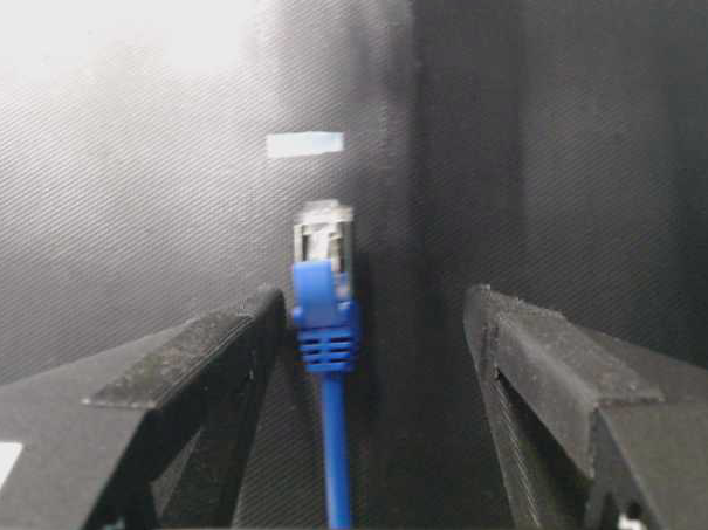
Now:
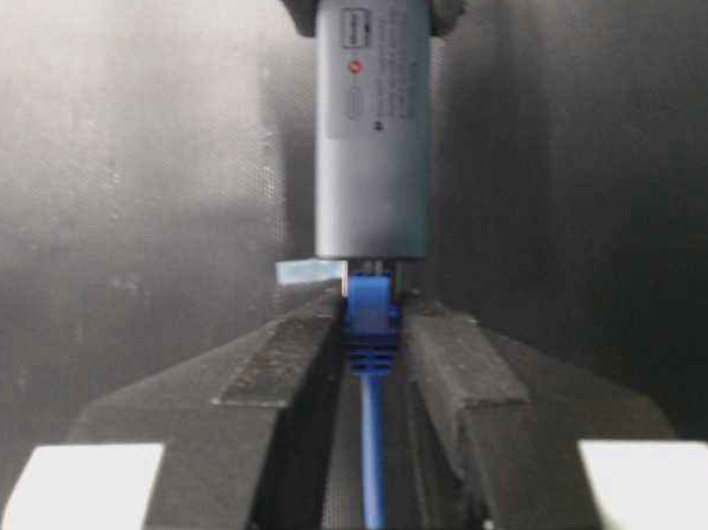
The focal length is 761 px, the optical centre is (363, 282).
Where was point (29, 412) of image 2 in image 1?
out of view
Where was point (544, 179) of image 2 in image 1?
out of view
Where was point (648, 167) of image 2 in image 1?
out of view
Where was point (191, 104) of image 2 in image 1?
out of view
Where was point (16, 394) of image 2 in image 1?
out of view
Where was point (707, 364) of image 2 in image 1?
out of view
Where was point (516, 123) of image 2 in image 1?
out of view
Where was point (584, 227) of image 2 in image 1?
out of view
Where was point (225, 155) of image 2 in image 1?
out of view
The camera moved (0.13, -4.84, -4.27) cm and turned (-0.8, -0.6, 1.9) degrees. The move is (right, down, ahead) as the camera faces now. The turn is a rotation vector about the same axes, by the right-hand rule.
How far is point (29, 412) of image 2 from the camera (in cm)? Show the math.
Match in image 1: out of view, so can't triangulate
Estimated depth ≈ 18.3 cm
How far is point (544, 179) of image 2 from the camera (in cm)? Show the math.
Match in image 1: out of view, so can't triangulate
Estimated depth ≈ 18.1 cm
